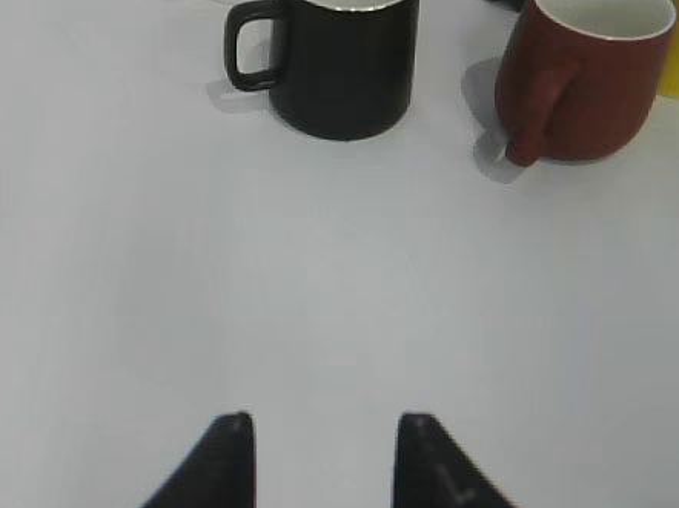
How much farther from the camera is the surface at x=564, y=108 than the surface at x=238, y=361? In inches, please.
3.3
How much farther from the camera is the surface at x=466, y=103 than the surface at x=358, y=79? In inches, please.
2.8
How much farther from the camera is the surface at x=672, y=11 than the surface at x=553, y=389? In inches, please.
3.4
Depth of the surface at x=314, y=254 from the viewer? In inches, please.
15.2
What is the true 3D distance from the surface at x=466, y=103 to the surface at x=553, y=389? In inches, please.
8.5
